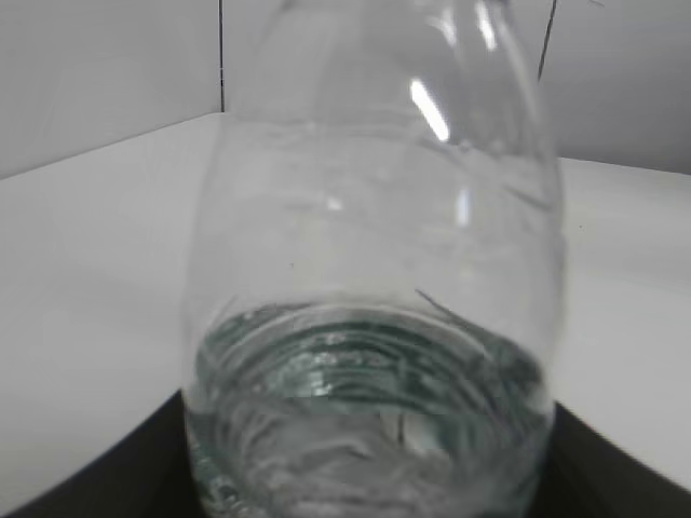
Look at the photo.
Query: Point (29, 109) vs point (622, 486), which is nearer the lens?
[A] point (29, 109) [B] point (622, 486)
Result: [B] point (622, 486)
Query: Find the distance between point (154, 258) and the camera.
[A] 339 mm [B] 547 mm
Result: [A] 339 mm
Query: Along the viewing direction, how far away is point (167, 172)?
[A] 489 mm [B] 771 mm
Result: [A] 489 mm
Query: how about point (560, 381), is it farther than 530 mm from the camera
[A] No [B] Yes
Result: [A] No
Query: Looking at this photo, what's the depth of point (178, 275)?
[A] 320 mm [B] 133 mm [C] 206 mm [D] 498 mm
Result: [A] 320 mm
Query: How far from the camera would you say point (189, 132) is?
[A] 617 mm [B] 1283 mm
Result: [A] 617 mm
